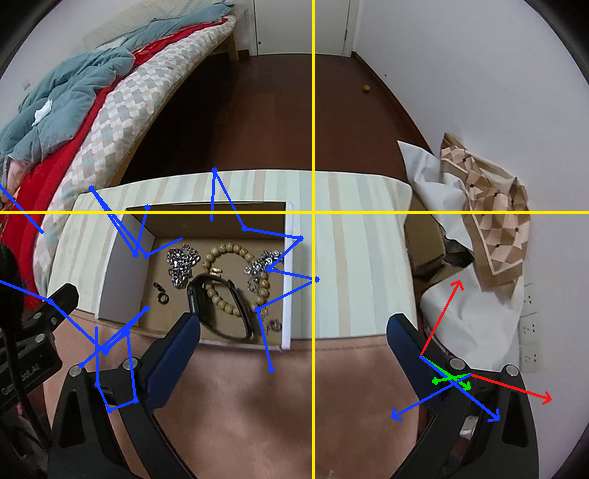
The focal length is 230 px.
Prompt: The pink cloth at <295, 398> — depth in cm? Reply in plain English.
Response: The distance from the camera to the pink cloth at <295, 398> comes out to 18.8 cm.

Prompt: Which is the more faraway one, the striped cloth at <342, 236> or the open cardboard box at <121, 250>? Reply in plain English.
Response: Between the striped cloth at <342, 236> and the open cardboard box at <121, 250>, the one lying at greater depth is the striped cloth.

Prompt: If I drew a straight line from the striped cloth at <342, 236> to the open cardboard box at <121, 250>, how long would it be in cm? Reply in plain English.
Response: The distance from the striped cloth at <342, 236> to the open cardboard box at <121, 250> is 24.5 cm.

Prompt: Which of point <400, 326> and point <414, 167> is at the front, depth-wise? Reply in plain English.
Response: Comparing point <400, 326> with point <414, 167>, the nearer to the camera is point <400, 326>.

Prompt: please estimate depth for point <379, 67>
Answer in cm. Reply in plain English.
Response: The depth of point <379, 67> is 114.5 cm.

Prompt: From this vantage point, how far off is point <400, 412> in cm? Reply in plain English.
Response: Along the camera's viewing axis, point <400, 412> is 17.8 cm out.

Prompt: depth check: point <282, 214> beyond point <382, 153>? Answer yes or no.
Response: No.

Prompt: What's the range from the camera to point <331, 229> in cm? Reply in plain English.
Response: The distance from the camera to point <331, 229> comes out to 26.1 cm.

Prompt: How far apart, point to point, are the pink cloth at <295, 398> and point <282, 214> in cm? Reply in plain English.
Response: From the pink cloth at <295, 398> to point <282, 214> it is 17.9 cm.

